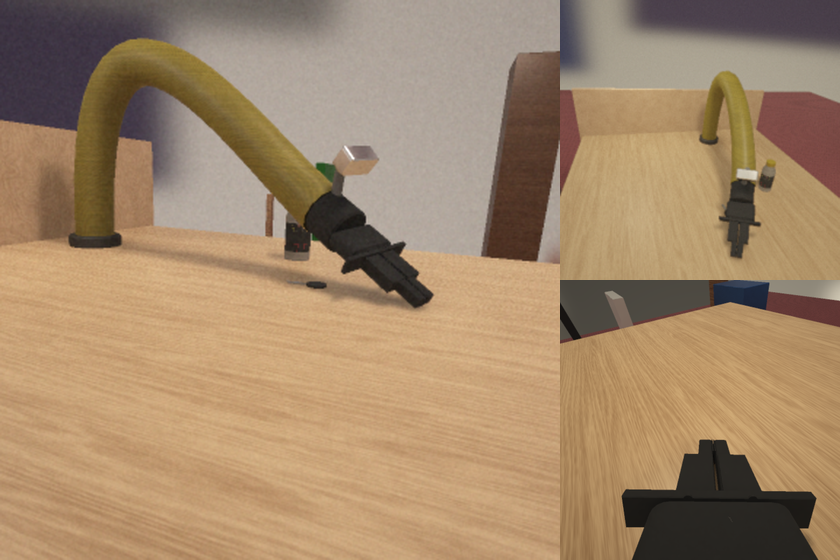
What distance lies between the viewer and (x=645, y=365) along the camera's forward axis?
33.5 centimetres

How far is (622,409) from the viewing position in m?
0.243

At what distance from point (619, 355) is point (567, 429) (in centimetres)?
22.6

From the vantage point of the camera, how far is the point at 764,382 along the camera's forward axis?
249 millimetres

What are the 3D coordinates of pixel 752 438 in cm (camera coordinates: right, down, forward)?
(5.8, 2.0, 18.0)

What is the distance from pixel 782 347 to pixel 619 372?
12.70 inches

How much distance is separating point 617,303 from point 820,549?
2.383 m

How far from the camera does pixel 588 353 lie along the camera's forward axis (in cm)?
41.5

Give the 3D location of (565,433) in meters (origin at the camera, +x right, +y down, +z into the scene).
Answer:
(-0.172, 0.017, 0.223)

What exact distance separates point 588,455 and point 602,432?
0.111ft

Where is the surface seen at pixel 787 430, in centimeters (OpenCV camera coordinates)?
(9.8, 1.2, 18.1)

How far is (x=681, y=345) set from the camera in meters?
0.390

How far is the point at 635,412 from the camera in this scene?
23.5cm

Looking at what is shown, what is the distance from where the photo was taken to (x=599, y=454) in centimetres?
19.1

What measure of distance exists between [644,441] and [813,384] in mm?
244

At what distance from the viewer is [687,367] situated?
1.019ft

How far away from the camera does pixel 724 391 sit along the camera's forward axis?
24.5cm
